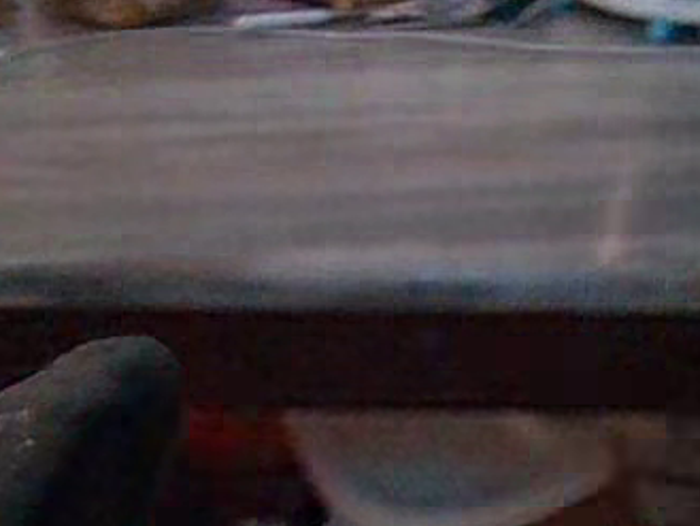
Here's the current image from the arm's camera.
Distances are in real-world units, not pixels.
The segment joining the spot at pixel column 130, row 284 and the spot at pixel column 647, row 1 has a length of forty-eight centimetres.
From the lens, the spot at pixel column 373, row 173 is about forty-two centimetres away.
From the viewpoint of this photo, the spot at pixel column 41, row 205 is thirty-nine centimetres away.
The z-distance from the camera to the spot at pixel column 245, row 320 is thirty-four centimetres.
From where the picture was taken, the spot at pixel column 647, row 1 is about sixty-five centimetres away.
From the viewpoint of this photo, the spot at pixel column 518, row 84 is fifty-five centimetres away.
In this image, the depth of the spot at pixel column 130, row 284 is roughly thirty-four centimetres.
